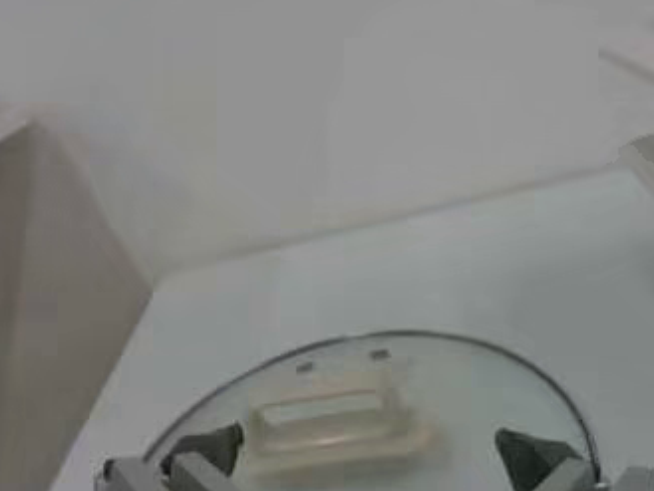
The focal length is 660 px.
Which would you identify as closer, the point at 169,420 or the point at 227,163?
the point at 169,420

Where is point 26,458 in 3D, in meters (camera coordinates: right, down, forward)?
(-0.396, 0.281, 0.858)

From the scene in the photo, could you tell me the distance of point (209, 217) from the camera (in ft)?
2.323

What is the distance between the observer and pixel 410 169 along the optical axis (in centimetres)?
67.4

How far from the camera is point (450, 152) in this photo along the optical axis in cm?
66.4

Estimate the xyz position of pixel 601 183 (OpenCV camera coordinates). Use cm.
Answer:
(26.6, -5.9, 62.9)

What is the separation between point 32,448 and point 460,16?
73.5cm

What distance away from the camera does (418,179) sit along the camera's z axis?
0.678 m

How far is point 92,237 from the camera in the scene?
0.724m

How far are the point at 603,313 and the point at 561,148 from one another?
0.834 feet

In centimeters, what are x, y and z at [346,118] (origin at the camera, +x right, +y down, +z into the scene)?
(2.0, -12.5, 65.7)

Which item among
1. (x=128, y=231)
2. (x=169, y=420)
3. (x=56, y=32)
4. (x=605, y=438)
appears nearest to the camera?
(x=605, y=438)

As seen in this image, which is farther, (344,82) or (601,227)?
(344,82)

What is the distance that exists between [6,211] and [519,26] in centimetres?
56.1

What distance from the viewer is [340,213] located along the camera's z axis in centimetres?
69.6

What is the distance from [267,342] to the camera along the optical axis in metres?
0.535

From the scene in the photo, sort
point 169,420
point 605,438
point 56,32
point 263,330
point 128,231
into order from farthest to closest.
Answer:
point 128,231 → point 56,32 → point 263,330 → point 169,420 → point 605,438

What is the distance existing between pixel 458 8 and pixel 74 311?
1.739 feet

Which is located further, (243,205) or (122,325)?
(122,325)

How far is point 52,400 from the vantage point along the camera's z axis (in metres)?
0.817

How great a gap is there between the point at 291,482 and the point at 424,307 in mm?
201

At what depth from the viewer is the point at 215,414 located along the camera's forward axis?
45.2 cm

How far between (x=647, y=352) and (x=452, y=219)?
0.274 meters
